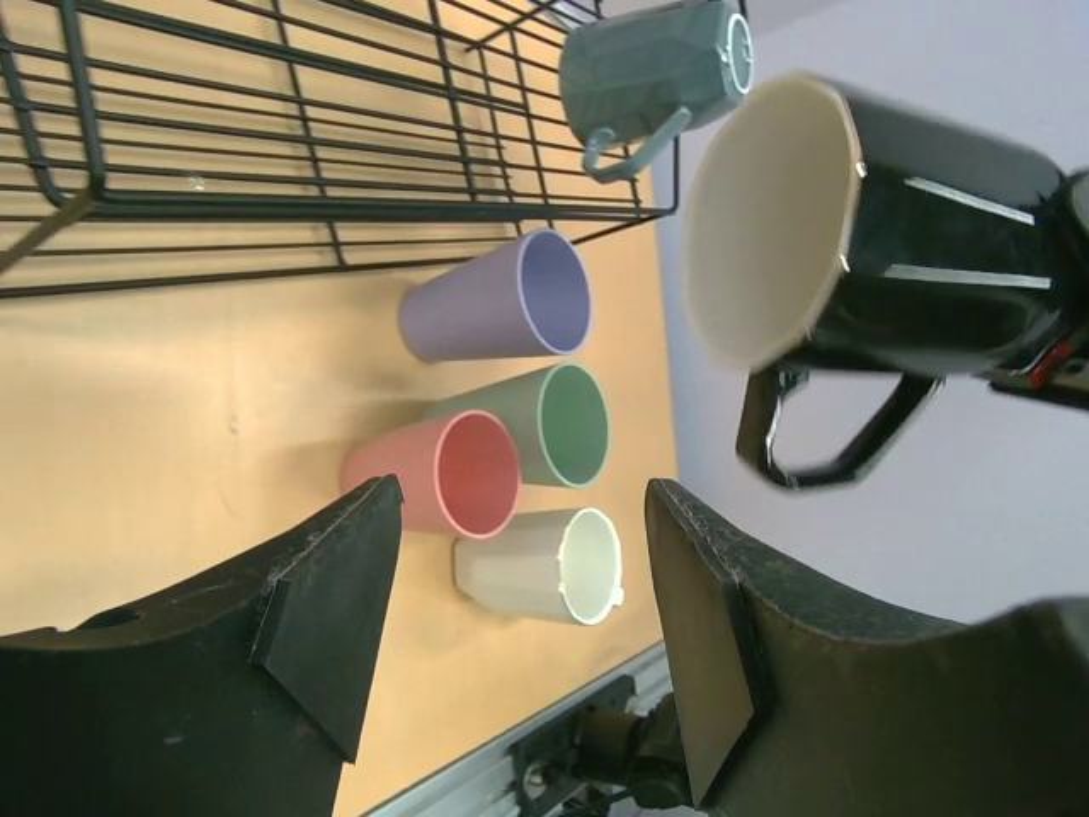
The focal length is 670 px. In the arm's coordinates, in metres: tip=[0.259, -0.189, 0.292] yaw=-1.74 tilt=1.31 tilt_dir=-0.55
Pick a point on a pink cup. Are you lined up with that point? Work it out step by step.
Pink cup: pixel (455, 467)
Where the gripper would land if it went straight down: (55, 534)
Error right in the picture ≈ 0.206 m
Error up in the picture ≈ 0.050 m
Picture right, in the arm's axes = (cos(yaw), sin(yaw)) = (cos(-1.74), sin(-1.74)) = (-0.168, -0.986)
Picture up, in the arm's axes = (-sin(yaw), cos(yaw)) = (0.986, -0.168)
Move = error right × picture right + error up × picture up = 0.206 × (-0.168, -0.986) + 0.050 × (0.986, -0.168) = (0.015, -0.212) m
New position = tip + move = (0.259, -0.189) + (0.015, -0.212) = (0.274, -0.401) m
Distance to move = √(0.015² + (-0.212)²) = 0.213 m
Lined up (within 0.02 m)? 0.213 ≥ 0.02, so no
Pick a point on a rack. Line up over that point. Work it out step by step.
Rack: pixel (198, 140)
Where the gripper would land if it went straight down: (55, 534)
Error right in the picture ≈ 0.037 m
Error up in the picture ≈ 0.229 m
Picture right, in the arm's axes = (cos(yaw), sin(yaw)) = (cos(-1.74), sin(-1.74)) = (-0.168, -0.986)
Picture up, in the arm's axes = (-sin(yaw), cos(yaw)) = (0.986, -0.168)
Move = error right × picture right + error up × picture up = 0.037 × (-0.168, -0.986) + 0.229 × (0.986, -0.168) = (0.220, -0.075) m
New position = tip + move = (0.259, -0.189) + (0.220, -0.075) = (0.479, -0.264) m
Distance to move = √(0.220² + (-0.075)²) = 0.232 m
Lined up before the move (within 0.02 m)? 0.232 ≥ 0.02, so no
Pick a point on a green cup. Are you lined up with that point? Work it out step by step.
Green cup: pixel (572, 443)
Where the gripper would land if it went straight down: (55, 534)
Error right in the picture ≈ 0.287 m
Error up in the picture ≈ 0.074 m
Picture right, in the arm's axes = (cos(yaw), sin(yaw)) = (cos(-1.74), sin(-1.74)) = (-0.168, -0.986)
Picture up, in the arm's axes = (-sin(yaw), cos(yaw)) = (0.986, -0.168)
Move = error right × picture right + error up × picture up = 0.287 × (-0.168, -0.986) + 0.074 × (0.986, -0.168) = (0.025, -0.295) m
New position = tip + move = (0.259, -0.189) + (0.025, -0.295) = (0.284, -0.484) m
Distance to move = √(0.025² + (-0.295)²) = 0.296 m
Lined up (within 0.02 m)? 0.296 ≥ 0.02, so no
